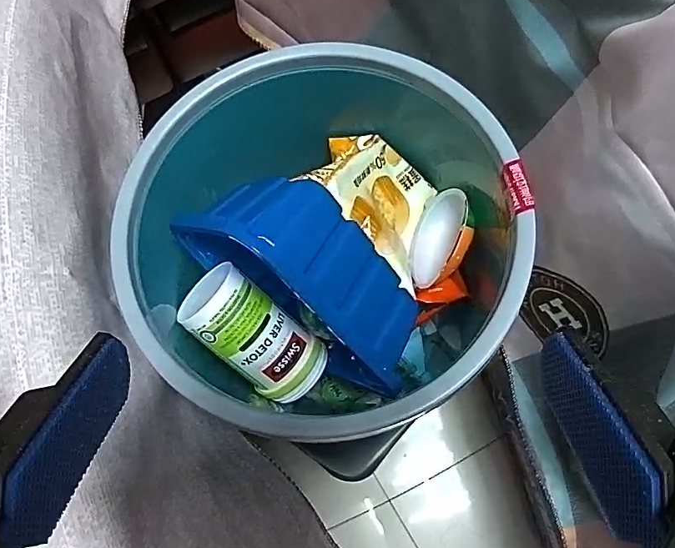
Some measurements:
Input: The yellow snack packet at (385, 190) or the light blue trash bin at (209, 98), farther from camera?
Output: The yellow snack packet
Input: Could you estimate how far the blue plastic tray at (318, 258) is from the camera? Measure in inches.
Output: 10 inches
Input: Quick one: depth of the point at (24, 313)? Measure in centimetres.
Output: 20 centimetres
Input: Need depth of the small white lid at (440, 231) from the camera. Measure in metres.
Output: 0.33 metres
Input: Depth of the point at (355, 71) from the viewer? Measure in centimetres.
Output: 31 centimetres
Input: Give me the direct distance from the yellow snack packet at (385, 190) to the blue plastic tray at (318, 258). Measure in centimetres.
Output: 12 centimetres
